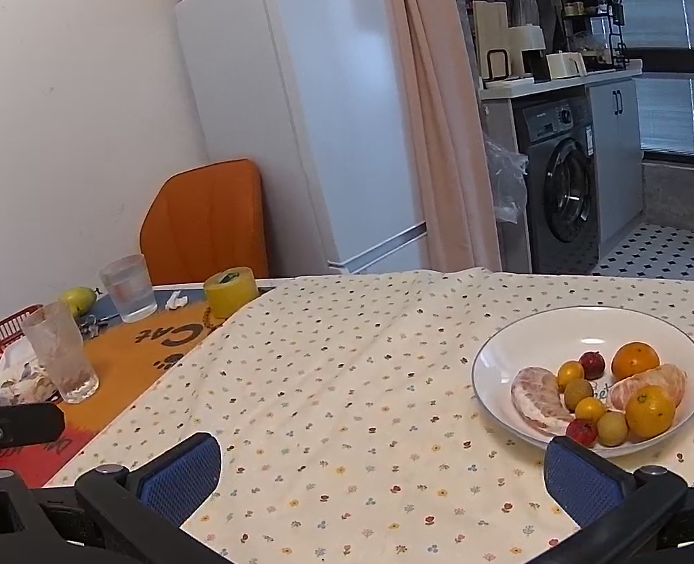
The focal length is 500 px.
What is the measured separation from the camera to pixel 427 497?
349 mm

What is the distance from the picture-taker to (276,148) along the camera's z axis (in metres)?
1.261

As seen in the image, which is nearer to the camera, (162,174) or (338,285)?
(338,285)

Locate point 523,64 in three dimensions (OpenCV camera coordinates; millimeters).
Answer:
(786, -1011, 2062)

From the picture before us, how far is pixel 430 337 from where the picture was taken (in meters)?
0.567

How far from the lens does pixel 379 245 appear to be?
136.0cm

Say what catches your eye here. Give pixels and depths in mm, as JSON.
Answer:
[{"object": "glossy white ceramic bowl", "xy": [692, 406], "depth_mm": 308}]

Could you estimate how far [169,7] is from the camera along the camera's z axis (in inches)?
54.04

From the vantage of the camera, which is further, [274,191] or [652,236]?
[652,236]

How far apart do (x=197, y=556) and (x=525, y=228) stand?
6.040 feet

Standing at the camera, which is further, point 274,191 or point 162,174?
point 162,174

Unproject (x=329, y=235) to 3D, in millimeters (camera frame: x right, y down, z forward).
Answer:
(-45, -116, 1258)

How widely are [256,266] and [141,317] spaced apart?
1.545 ft

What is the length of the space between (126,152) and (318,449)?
1.282 m

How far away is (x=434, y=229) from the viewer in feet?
4.777

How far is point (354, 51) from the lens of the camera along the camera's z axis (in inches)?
47.32

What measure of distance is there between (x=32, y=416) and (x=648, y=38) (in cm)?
307.9

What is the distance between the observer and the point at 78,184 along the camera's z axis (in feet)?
4.302
